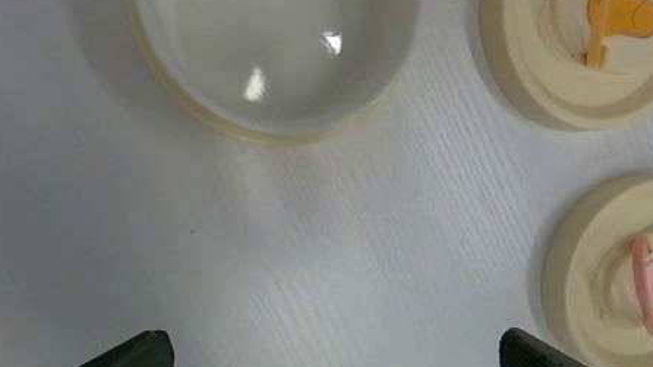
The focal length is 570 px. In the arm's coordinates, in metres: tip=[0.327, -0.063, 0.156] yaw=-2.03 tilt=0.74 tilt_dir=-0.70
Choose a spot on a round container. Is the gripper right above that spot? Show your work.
Round container: at (275, 25)
Where the gripper would land: (275, 266)
Error right in the picture ≈ 0.002 m
Error up in the picture ≈ 0.111 m
Picture right, in the arm's axes = (cos(yaw), sin(yaw)) = (cos(-2.03), sin(-2.03)) = (-0.443, -0.896)
Picture up, in the arm's axes = (-sin(yaw), cos(yaw)) = (0.896, -0.443)
Move = error right · picture right + error up · picture up = 0.002 · (-0.443, -0.896) + 0.111 · (0.896, -0.443) = (0.099, -0.051) m
Goal = tip + move = (0.327, -0.063) + (0.099, -0.051) = (0.426, -0.114) m
Distance to move = √(0.099² + (-0.051)²) = 0.111 m
Lined up (within 0.02 m)? 0.111 ≥ 0.02, so no
